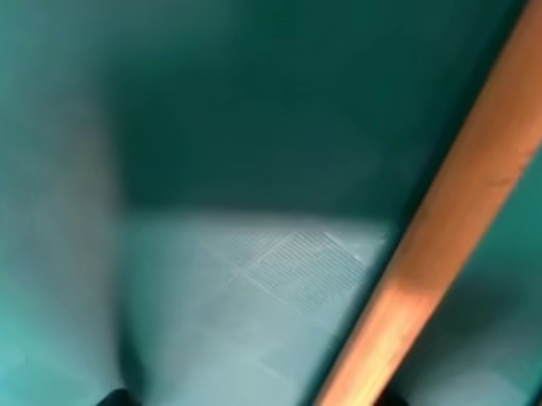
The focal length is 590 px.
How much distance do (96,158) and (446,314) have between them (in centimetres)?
5.0

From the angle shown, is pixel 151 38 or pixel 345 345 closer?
pixel 151 38

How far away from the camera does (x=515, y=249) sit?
0.241ft

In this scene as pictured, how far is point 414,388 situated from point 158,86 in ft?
0.193

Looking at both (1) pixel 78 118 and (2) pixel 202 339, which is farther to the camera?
(2) pixel 202 339

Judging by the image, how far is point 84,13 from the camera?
0.059m

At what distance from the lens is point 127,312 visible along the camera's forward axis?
0.084 metres

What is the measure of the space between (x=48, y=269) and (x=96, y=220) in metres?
0.012

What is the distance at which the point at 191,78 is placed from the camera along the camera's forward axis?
6.3 centimetres

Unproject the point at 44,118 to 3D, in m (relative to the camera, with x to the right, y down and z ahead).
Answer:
(-0.026, -0.010, 0.067)

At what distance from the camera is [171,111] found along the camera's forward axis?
0.066 meters

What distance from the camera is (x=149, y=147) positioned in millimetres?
69

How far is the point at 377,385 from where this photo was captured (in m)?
0.088

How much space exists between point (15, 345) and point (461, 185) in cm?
7.0

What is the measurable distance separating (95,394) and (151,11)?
0.213 feet

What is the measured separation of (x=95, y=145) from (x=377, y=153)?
0.108 feet

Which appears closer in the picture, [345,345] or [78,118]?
[78,118]

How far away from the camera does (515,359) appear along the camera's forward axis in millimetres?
85

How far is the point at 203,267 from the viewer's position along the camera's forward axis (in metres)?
0.079

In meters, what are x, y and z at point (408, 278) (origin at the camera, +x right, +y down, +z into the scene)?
(0.018, 0.010, 0.076)

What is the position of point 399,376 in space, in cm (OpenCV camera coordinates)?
(2.0, 2.6, 9.0)
